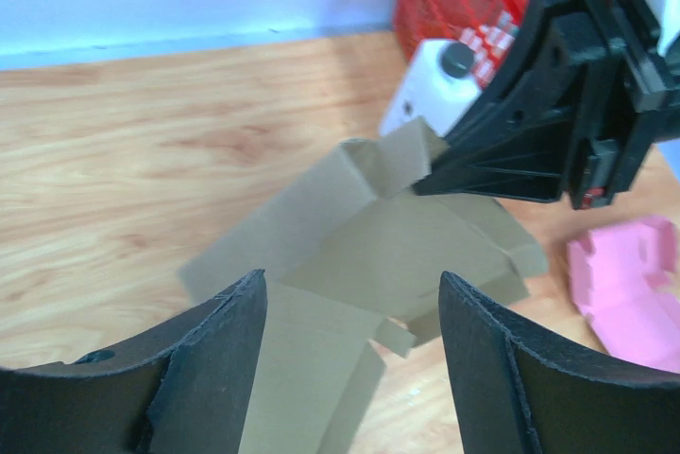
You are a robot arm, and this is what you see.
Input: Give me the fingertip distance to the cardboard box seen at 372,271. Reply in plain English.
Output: 16.6 cm from the fingertips.
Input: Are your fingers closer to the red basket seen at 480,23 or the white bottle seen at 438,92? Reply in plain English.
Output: Closer one's the white bottle.
